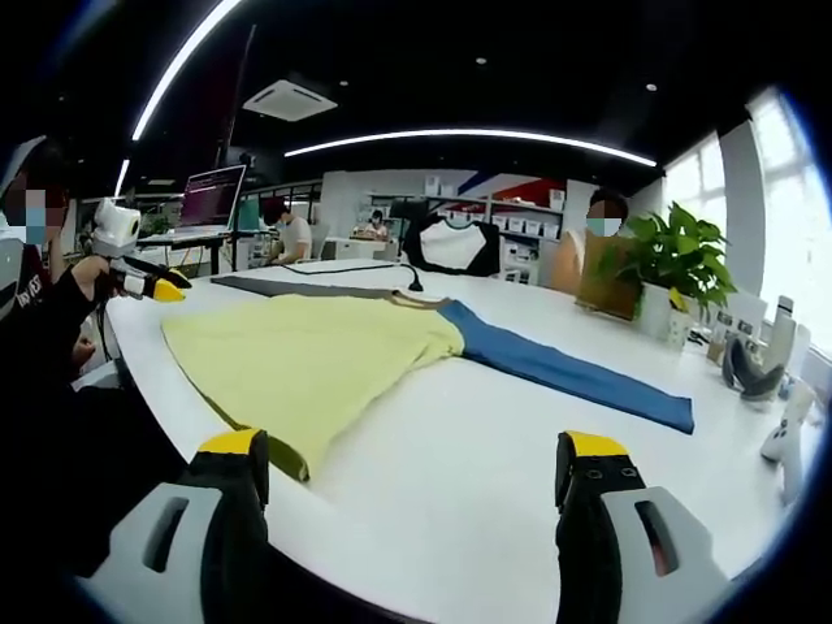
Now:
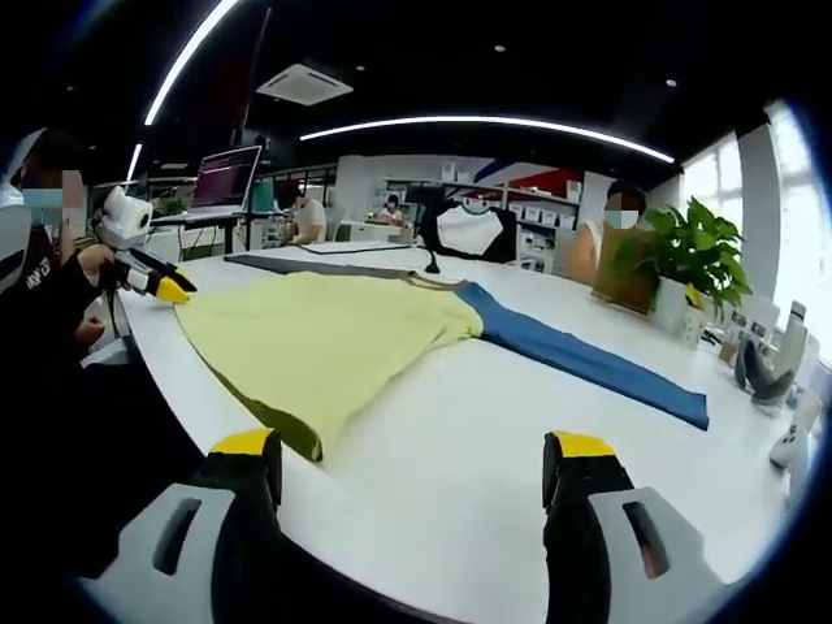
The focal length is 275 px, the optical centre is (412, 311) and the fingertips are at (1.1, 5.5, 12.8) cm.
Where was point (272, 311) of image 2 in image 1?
[258, 335]
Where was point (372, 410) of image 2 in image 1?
[357, 431]
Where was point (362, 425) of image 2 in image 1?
[347, 446]
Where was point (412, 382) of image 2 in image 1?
[393, 404]
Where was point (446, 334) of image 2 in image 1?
[427, 354]
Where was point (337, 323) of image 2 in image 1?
[321, 346]
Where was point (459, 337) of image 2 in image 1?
[440, 356]
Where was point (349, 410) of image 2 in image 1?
[333, 431]
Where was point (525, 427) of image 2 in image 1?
[512, 442]
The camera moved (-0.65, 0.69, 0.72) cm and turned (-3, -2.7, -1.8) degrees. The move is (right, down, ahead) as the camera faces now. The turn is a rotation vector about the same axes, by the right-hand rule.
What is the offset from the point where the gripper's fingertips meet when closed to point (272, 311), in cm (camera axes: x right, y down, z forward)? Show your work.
Match in image 1: (258, 335)
Lens distortion: too large to triangulate
Depth ≈ 29.6 cm
Right of the camera ≈ -16.7 cm
Down from the camera ≈ 0.0 cm
Offset = (right, down, depth) − fingertips = (-16.7, 0.0, 29.6) − (1.1, 5.5, 12.8) = (-17.8, -5.5, 16.8) cm
Between the fingers? no
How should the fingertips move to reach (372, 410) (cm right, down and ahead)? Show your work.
Match in image 1: (357, 431)
Lens distortion: small
With the camera's turn undone = (357, 431) rotated by (3, 2.7, 1.8) degrees = (368, 412)
Shift in x = 368 − 372 = -4 px, too small to triangulate
Depth ≈ 16.9 cm
Right of the camera ≈ -2.6 cm
Down from the camera ≈ 6.5 cm
Offset = (right, down, depth) − fingertips = (-2.6, 6.5, 16.9) − (1.1, 5.5, 12.8) = (-3.7, 1.0, 4.1) cm
Between the fingers? no
